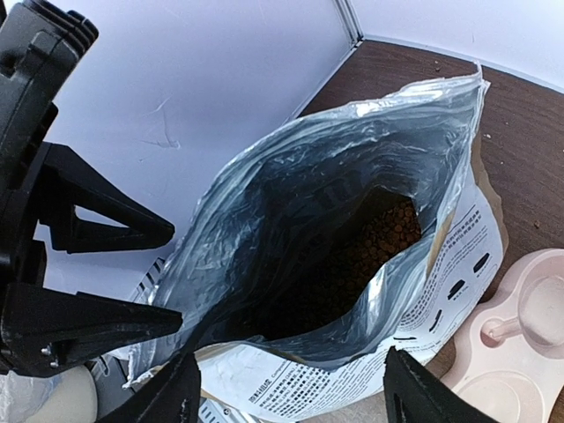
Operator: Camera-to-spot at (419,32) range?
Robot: It's 54.1 centimetres away.
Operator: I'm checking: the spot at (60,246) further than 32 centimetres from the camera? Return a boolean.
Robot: false
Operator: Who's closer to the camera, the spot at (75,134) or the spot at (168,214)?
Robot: That would be the spot at (75,134).
